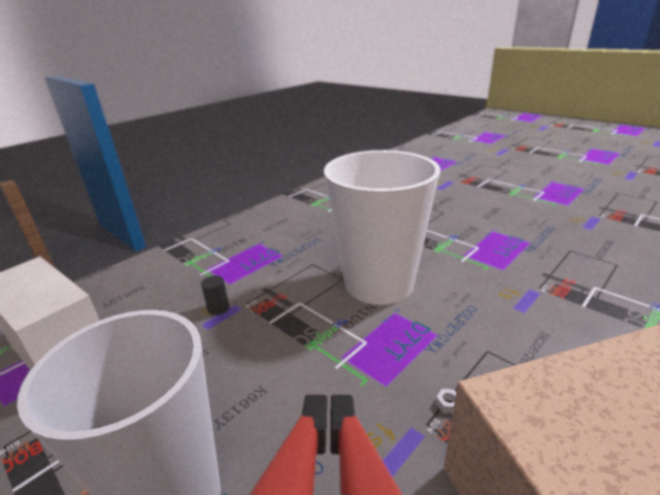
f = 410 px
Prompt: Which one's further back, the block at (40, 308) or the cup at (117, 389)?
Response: the block

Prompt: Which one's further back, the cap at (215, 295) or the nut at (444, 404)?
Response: the cap

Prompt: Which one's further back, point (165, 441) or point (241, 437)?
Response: point (241, 437)

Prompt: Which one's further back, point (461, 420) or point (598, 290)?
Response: point (598, 290)

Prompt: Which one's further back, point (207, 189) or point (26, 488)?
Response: point (207, 189)

